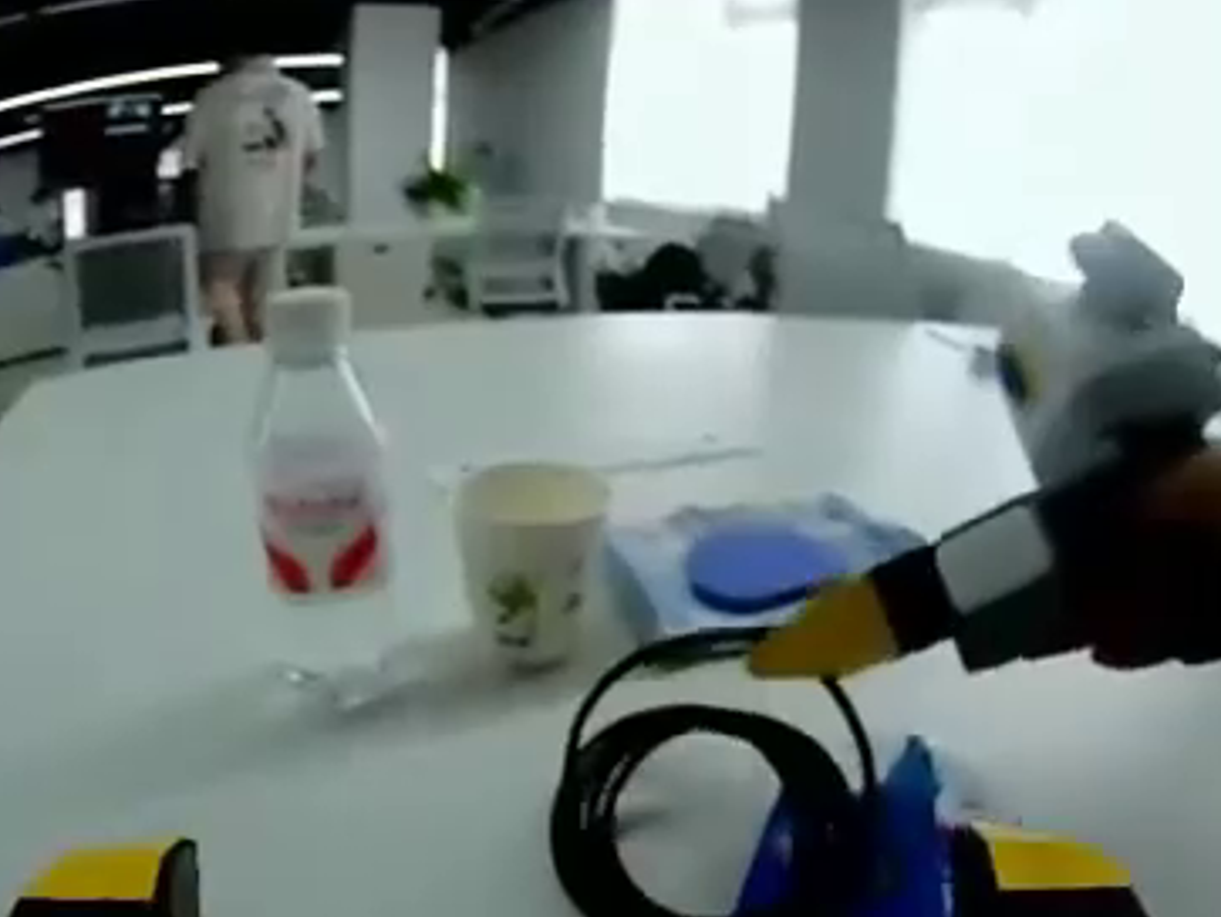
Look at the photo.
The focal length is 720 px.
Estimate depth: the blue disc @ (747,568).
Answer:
40.8 centimetres
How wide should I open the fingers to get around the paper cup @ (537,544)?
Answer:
5.7 centimetres
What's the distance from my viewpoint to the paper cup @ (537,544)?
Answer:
30.1 centimetres
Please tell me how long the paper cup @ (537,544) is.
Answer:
9.9 centimetres
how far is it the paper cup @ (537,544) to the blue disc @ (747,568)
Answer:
16.1 centimetres
